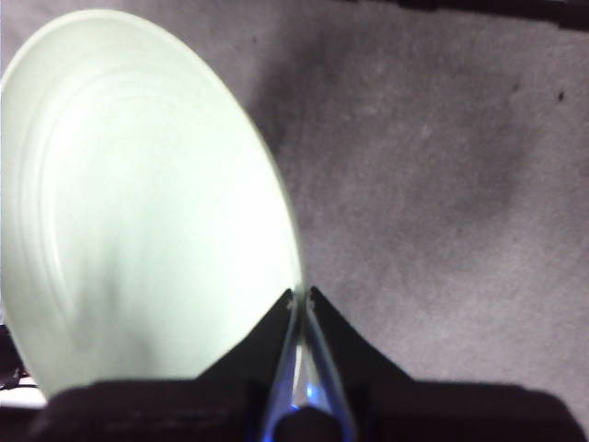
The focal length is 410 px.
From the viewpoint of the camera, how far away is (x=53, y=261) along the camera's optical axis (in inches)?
9.08

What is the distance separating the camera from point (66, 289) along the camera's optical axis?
0.232 metres

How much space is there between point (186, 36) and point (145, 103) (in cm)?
22.4

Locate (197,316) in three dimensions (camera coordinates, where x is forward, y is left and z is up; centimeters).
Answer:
(19.1, 4.8, -4.5)

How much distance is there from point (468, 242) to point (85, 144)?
22.5 cm

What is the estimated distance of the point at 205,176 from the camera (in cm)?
17.3

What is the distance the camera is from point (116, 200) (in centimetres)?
20.7

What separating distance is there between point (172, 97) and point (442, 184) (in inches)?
7.00

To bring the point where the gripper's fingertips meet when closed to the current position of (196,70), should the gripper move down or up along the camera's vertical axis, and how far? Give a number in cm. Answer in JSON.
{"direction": "up", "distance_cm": 8.1}

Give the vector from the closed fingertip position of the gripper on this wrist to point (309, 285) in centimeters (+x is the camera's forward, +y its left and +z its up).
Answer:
(18.2, -0.6, -2.5)

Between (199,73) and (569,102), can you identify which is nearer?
(199,73)

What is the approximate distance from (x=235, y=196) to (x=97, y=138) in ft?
0.277

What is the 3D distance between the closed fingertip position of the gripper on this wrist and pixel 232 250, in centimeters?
4.9

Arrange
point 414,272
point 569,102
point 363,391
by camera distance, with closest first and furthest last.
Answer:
point 363,391, point 569,102, point 414,272

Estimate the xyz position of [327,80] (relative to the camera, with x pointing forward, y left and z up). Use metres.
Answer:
(0.306, -0.019, 0.103)

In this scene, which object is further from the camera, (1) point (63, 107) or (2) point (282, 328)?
(1) point (63, 107)

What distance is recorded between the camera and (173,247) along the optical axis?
7.65 inches

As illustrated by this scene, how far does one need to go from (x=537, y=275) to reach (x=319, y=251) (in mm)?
141

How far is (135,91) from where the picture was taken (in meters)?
0.177

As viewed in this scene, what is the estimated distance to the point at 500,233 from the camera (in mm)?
255

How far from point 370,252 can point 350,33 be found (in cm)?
15.7

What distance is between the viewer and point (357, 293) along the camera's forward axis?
0.298m

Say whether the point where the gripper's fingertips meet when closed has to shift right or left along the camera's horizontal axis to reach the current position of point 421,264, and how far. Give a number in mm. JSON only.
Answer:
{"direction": "right", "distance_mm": 80}

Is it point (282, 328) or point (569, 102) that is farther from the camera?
point (569, 102)

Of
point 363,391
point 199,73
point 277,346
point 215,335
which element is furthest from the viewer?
point 215,335

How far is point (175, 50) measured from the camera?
0.155 meters

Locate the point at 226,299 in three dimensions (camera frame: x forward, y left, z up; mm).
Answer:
(178, 32, -34)
